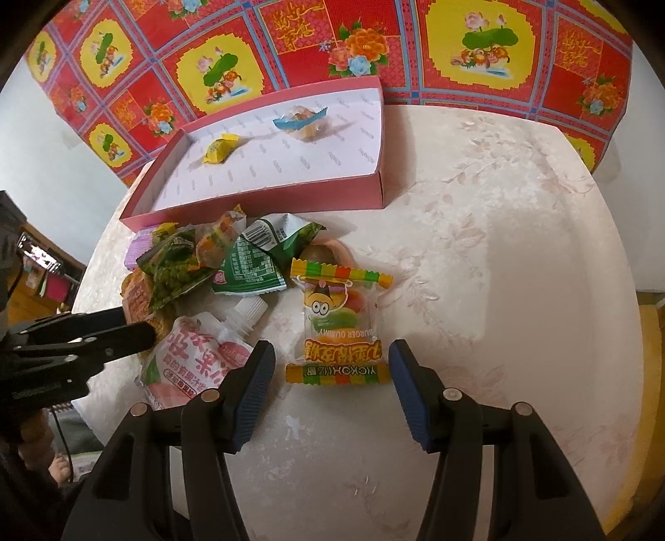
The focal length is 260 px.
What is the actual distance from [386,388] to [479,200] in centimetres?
13.6

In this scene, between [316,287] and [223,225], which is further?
[223,225]

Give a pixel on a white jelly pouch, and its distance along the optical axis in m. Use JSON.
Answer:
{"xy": [195, 357], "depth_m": 0.117}

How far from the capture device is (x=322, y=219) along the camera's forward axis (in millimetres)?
172

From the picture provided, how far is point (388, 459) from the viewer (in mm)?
101

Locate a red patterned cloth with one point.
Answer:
(332, 42)

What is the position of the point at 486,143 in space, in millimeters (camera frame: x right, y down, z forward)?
(134, -118, 171)

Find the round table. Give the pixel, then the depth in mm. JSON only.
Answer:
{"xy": [498, 271], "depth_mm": 127}

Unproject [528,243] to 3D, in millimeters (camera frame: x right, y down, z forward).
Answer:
(125, -23, 127)

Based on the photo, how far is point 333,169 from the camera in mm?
191

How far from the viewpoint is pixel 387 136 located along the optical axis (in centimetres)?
20.2

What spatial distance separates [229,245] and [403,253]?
108 millimetres

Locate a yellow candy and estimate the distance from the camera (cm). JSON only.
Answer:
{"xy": [220, 149], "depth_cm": 23.3}

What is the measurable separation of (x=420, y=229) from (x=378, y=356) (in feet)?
0.277

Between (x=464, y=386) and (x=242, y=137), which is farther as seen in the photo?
(x=242, y=137)

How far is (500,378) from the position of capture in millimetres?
103

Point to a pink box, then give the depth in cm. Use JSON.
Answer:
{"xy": [265, 204], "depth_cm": 17.0}

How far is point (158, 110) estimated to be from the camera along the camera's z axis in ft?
0.800

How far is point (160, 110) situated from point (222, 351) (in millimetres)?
363

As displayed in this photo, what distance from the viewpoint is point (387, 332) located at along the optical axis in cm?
13.0

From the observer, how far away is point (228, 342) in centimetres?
13.1

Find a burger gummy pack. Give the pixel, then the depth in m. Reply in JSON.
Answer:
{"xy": [339, 325], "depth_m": 0.117}

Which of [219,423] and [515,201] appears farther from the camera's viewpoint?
[515,201]
